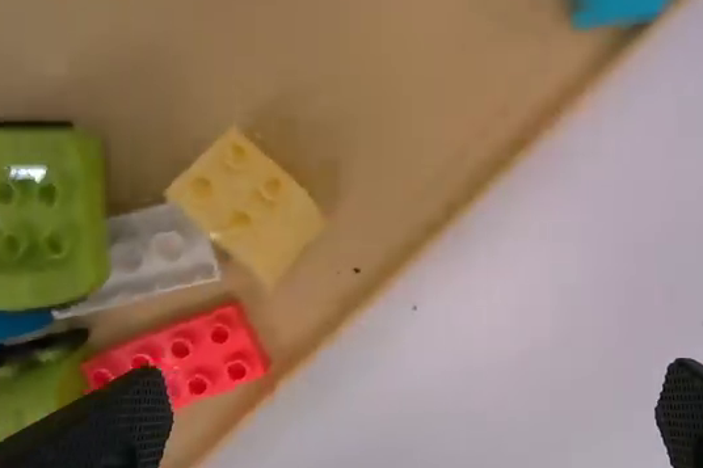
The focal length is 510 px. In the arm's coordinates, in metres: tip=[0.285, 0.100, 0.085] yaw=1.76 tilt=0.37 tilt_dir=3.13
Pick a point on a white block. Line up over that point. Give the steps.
White block: pixel (160, 253)
Where the gripper would land: (393, 262)
Error right in the image ≈ -0.088 m
Error up in the image ≈ 0.008 m
Image right, in the arm's axes = (cos(yaw), sin(yaw)) = (cos(1.76), sin(1.76)) = (-0.188, 0.982)
Image up, in the arm's axes = (-sin(yaw), cos(yaw)) = (-0.982, -0.188)
Move = error right · image right + error up · image up = -0.088 · (-0.188, 0.982) + 0.008 · (-0.982, -0.188) = (0.009, -0.088) m
New position = tip + move = (0.285, 0.100) + (0.009, -0.088) = (0.294, 0.012) m
Distance to move = √(0.009² + (-0.088)²) = 0.088 m
Lined up to begin with (within 0.02 m)? 0.088 ≥ 0.02, so no
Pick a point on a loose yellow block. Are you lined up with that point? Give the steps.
Loose yellow block: pixel (244, 201)
Where the gripper would land: (393, 262)
Error right in the image ≈ -0.053 m
Error up in the image ≈ 0.028 m
Image right, in the arm's axes = (cos(yaw), sin(yaw)) = (cos(1.76), sin(1.76)) = (-0.188, 0.982)
Image up, in the arm's axes = (-sin(yaw), cos(yaw)) = (-0.982, -0.188)
Move = error right · image right + error up · image up = -0.053 · (-0.188, 0.982) + 0.028 · (-0.982, -0.188) = (-0.018, -0.057) m
New position = tip + move = (0.285, 0.100) + (-0.018, -0.057) = (0.267, 0.043) m
Distance to move = √((-0.018)² + (-0.057)²) = 0.060 m
Lined up (within 0.02 m)? 0.060 ≥ 0.02, so no
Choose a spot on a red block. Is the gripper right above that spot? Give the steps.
Red block: pixel (181, 355)
Where the gripper would land: (393, 262)
Error right in the image ≈ -0.084 m
Error up in the image ≈ -0.034 m
Image right, in the arm's axes = (cos(yaw), sin(yaw)) = (cos(1.76), sin(1.76)) = (-0.188, 0.982)
Image up, in the arm's axes = (-sin(yaw), cos(yaw)) = (-0.982, -0.188)
Move = error right · image right + error up · image up = -0.084 · (-0.188, 0.982) + (-0.034) · (-0.982, -0.188) = (0.049, -0.076) m
New position = tip + move = (0.285, 0.100) + (0.049, -0.076) = (0.334, 0.024) m
Distance to move = √(0.049² + (-0.076)²) = 0.090 m
Lined up (within 0.02 m)? 0.090 ≥ 0.02, so no
